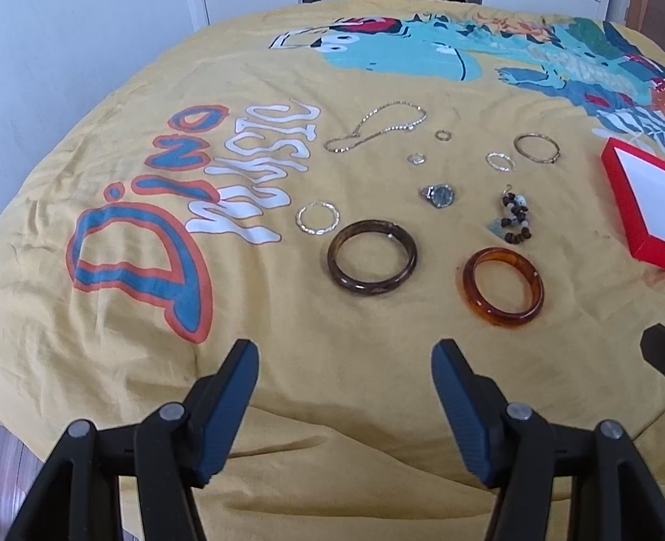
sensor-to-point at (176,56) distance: 75cm
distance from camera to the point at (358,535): 14cm
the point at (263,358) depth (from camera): 24cm
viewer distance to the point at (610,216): 30cm
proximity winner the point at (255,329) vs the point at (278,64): the point at (255,329)
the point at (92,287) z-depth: 28cm
